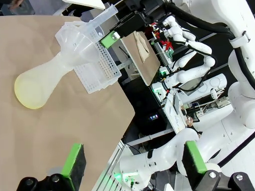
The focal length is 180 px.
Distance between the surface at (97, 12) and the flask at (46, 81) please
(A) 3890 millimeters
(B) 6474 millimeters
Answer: (A)
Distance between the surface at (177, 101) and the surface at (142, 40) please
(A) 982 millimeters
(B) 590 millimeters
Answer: (A)
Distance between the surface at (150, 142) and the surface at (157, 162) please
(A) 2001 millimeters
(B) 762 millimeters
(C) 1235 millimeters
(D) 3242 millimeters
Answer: (A)
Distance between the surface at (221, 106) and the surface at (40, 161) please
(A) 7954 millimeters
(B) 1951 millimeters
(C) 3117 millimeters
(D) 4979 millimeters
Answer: (D)
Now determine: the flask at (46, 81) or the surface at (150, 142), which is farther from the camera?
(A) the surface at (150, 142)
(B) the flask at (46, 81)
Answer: (A)
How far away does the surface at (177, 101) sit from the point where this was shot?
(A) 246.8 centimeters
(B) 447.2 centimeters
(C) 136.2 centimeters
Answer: (A)
